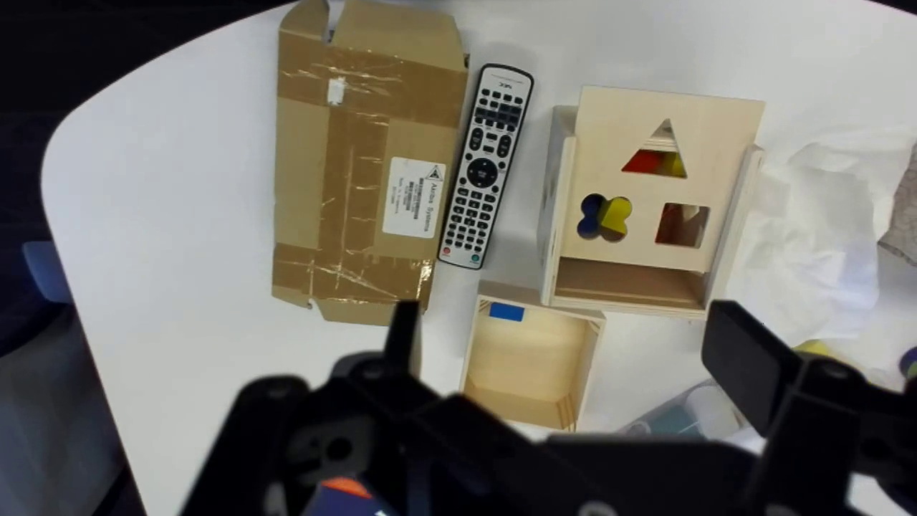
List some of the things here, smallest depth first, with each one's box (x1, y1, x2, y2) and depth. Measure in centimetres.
wooden shape sorter box: [538, 86, 764, 319], 40.2 cm
yellow toy block: [661, 153, 686, 178], 40.3 cm
yellow toy block: [598, 197, 632, 234], 40.9 cm
brown cardboard box: [272, 0, 468, 325], 45.8 cm
black remote control: [438, 64, 534, 269], 47.9 cm
white plastic bag: [727, 129, 915, 346], 48.0 cm
wooden shape sorter box: [460, 281, 605, 431], 61.3 cm

